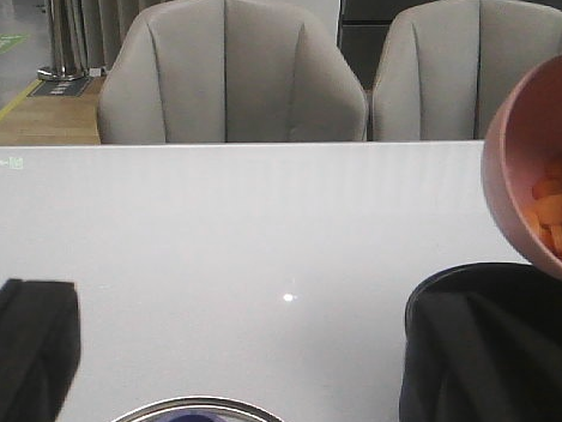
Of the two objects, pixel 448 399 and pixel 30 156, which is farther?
pixel 30 156

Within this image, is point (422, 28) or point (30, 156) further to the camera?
point (422, 28)

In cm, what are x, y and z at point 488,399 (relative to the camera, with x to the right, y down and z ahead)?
(2.9, 2.6, 8.5)

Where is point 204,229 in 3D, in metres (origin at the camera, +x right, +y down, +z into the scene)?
(-0.085, 0.021, 0.647)

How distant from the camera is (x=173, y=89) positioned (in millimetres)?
1108

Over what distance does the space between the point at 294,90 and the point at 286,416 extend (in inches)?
31.63

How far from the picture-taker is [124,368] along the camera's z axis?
45.0 centimetres

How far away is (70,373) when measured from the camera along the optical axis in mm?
105

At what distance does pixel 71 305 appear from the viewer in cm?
10.5

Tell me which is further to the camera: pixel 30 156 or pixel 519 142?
pixel 30 156

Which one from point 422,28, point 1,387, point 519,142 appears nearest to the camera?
point 1,387

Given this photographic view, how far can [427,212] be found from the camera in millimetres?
703

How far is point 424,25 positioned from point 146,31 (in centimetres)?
54.0

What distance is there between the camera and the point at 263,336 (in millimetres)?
491

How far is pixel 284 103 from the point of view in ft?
3.740

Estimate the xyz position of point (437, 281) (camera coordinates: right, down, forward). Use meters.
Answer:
(0.109, 0.048, 0.419)

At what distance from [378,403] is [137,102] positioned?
0.776 meters

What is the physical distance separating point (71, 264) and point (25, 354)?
0.516 m

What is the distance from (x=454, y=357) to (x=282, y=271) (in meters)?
0.489

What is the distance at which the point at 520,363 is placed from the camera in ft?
0.292

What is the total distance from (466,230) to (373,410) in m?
0.306

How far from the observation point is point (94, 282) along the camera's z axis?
549 mm

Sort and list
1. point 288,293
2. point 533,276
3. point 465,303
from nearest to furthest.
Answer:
1. point 465,303
2. point 533,276
3. point 288,293
